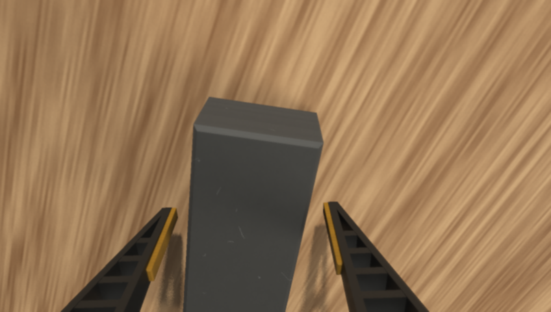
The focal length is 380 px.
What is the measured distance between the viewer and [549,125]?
0.120 meters

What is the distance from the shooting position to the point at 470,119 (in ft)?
0.393

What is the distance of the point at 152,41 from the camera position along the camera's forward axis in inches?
4.35

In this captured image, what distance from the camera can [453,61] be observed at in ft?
0.366

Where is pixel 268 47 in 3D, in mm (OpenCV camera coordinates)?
(-2, -32, 111)

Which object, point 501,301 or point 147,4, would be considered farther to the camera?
point 501,301

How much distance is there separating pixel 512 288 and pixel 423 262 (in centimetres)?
4.0

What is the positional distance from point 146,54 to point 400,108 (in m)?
0.079

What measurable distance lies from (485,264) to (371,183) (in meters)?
0.059

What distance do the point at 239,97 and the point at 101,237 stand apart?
0.078 metres

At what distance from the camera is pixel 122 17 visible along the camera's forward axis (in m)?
0.108

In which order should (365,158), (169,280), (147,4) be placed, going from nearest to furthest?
(147,4) → (365,158) → (169,280)

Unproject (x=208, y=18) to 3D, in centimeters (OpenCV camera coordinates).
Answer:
(-1.9, -3.9, 10.7)

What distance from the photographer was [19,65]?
11.4 cm

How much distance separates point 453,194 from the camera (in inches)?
5.19

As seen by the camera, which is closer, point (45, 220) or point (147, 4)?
point (147, 4)

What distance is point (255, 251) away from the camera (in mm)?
113
